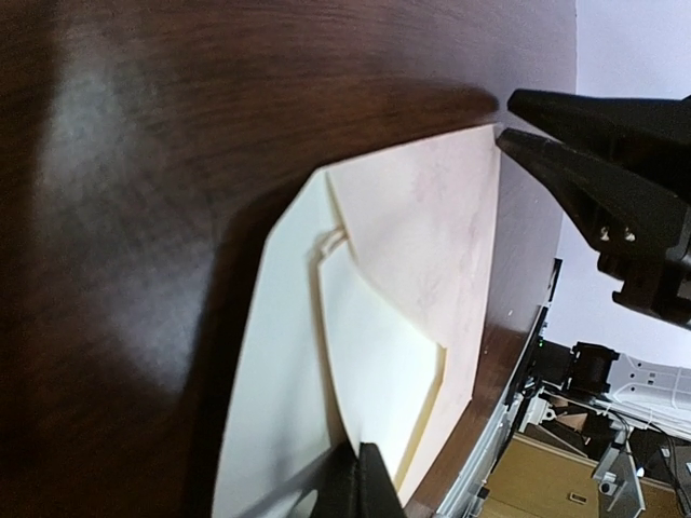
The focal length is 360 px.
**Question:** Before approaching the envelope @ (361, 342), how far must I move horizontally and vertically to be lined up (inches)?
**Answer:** right 0.0, up 1.5

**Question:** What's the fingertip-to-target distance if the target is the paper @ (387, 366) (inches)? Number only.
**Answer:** 1.1

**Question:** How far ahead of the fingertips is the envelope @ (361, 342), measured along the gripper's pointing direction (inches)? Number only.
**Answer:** 0.2

